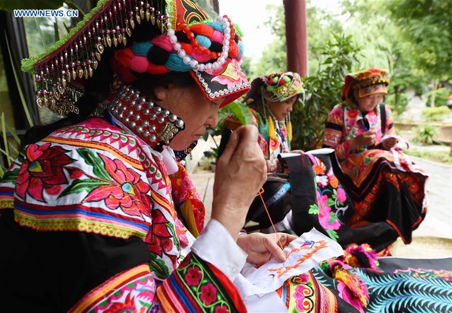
The white sleeve at x=220, y=249 is at a depth of 29.6 inches.
From the lens, pixel x=194, y=50 is about 32.9 inches away.
Measured from the camera, the elderly woman embroidering at x=374, y=164 is 90.5 inches away.
Seen from the camera, pixel x=389, y=229 lies at a depth of 83.6 inches.
